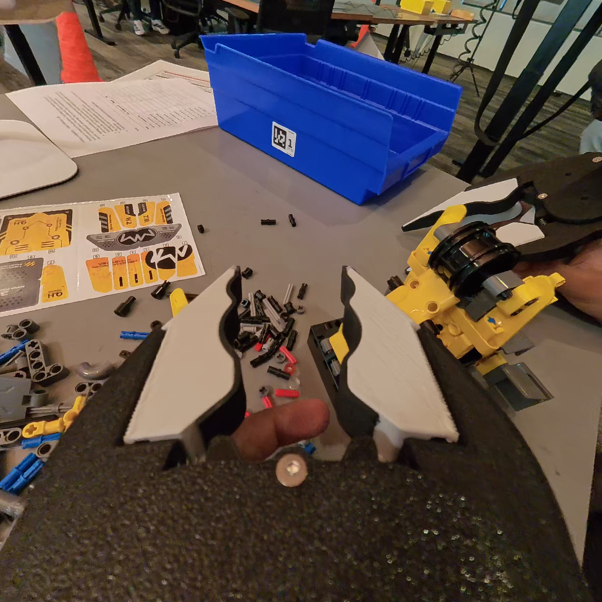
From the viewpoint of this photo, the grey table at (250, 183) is 33.2 cm away.
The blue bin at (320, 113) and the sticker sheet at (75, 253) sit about 27.6 cm from each other.
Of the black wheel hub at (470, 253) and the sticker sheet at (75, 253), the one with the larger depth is the sticker sheet.
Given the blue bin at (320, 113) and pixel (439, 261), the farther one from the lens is the blue bin at (320, 113).
